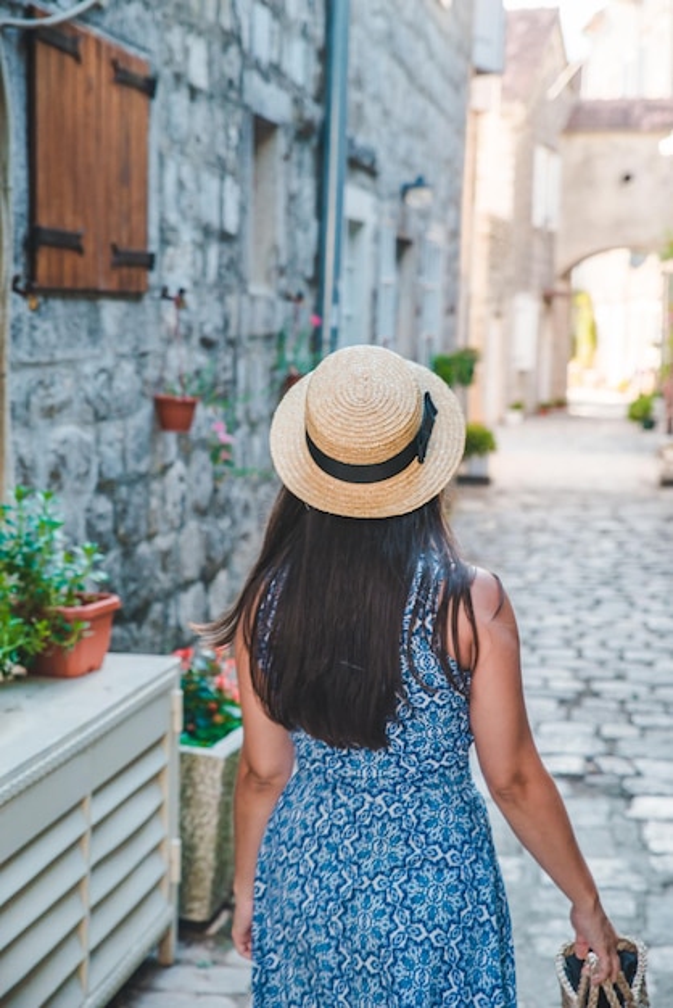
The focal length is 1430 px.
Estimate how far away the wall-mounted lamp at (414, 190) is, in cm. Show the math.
Edges: (418, 174), (418, 209)
Real size ≈ 27.4 cm
Size in the image = 209 - 174 = 35 px
Depth = focal length * real size / size in the image = 1430 * 27.4 / 35 = 1119.5 cm
